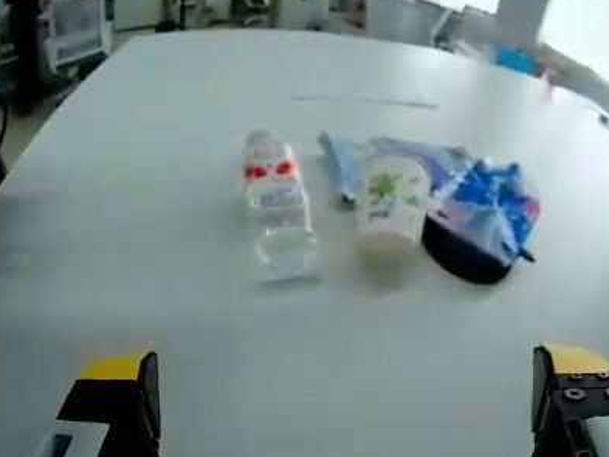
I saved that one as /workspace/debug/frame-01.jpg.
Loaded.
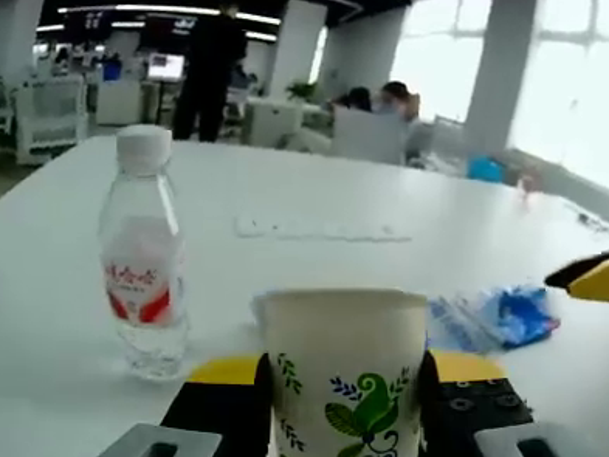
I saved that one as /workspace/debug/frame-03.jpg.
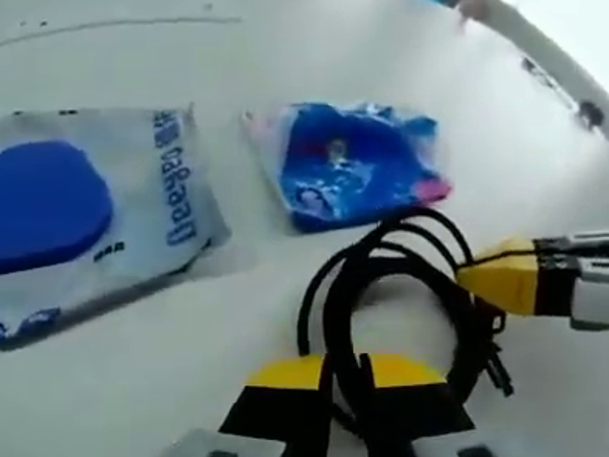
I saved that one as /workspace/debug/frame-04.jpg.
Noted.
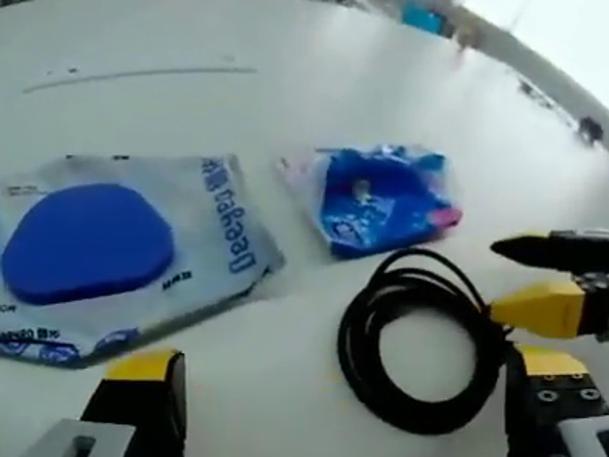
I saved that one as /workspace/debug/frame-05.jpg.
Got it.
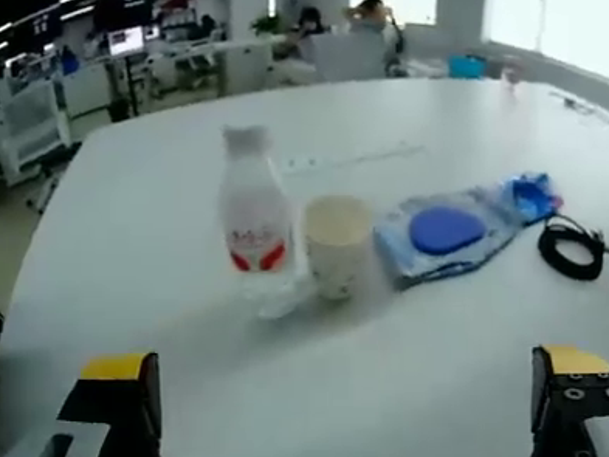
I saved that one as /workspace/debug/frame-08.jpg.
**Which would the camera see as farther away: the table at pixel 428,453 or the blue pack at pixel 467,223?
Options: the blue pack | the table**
the blue pack

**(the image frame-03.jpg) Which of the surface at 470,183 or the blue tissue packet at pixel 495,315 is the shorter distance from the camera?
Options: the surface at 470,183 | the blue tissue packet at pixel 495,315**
the blue tissue packet at pixel 495,315

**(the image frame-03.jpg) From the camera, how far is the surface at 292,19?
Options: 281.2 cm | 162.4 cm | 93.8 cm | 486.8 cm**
486.8 cm

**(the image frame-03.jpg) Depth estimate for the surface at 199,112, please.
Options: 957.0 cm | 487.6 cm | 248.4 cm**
248.4 cm

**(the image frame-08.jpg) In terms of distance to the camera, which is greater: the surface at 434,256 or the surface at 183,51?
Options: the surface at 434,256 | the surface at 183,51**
the surface at 183,51

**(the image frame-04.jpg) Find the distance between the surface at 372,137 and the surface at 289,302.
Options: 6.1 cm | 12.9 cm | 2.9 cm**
12.9 cm

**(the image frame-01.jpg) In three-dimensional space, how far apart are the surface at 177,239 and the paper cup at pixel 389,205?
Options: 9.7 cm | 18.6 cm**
18.6 cm

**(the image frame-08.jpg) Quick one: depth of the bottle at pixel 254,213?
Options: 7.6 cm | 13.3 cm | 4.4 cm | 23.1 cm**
23.1 cm

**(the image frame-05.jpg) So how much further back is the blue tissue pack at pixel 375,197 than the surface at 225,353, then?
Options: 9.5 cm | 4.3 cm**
9.5 cm

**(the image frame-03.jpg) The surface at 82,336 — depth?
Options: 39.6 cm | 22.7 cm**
22.7 cm

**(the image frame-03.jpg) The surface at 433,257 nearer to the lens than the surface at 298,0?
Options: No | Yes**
Yes

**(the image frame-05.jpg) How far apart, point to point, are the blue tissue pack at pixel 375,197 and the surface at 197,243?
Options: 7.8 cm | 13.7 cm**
13.7 cm

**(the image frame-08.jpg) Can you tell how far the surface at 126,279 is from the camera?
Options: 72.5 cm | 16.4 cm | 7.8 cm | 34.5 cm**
34.5 cm

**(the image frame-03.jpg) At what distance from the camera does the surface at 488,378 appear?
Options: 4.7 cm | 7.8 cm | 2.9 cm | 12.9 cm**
7.8 cm

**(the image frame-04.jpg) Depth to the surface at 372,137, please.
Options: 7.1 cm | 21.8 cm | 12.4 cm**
21.8 cm

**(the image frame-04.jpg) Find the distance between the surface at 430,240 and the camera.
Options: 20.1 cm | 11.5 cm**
20.1 cm

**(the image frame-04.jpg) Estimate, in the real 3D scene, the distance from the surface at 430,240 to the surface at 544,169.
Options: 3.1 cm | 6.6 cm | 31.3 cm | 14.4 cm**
31.3 cm

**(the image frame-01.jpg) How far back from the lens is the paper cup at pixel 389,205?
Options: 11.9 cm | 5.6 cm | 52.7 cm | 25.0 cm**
25.0 cm

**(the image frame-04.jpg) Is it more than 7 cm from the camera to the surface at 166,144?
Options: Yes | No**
Yes

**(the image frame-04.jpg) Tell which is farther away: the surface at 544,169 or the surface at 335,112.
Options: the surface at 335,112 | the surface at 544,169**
the surface at 544,169

